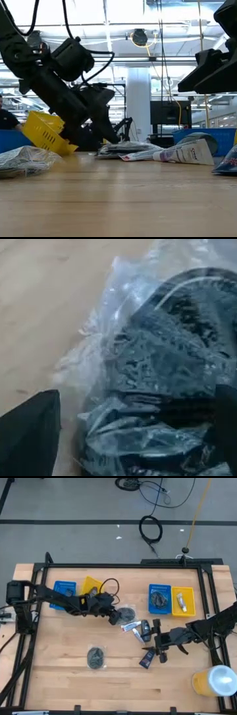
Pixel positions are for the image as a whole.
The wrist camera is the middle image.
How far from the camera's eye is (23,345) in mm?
128

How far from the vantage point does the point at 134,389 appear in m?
0.128

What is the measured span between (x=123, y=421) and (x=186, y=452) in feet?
0.086

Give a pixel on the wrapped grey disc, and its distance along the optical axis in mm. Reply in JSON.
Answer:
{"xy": [183, 386], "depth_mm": 132}

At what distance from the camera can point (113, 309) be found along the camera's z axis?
14.8cm

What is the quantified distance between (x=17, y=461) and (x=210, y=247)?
155 mm

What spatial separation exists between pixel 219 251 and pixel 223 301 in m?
0.048

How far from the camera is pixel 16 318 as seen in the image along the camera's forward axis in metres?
0.130

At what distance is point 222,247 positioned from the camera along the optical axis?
0.185 meters

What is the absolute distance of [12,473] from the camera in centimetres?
6.6

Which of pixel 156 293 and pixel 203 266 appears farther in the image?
pixel 203 266

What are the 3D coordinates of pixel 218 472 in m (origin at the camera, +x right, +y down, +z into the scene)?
(0.037, 0.043, 0.128)

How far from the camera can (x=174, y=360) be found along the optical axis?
0.441 ft

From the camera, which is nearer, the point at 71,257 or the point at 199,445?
the point at 199,445

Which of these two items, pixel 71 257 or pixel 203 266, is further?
pixel 203 266

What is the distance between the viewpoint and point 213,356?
0.454ft

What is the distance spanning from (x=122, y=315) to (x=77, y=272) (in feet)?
0.097

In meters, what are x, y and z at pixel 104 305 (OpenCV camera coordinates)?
(-0.007, -0.023, 0.147)
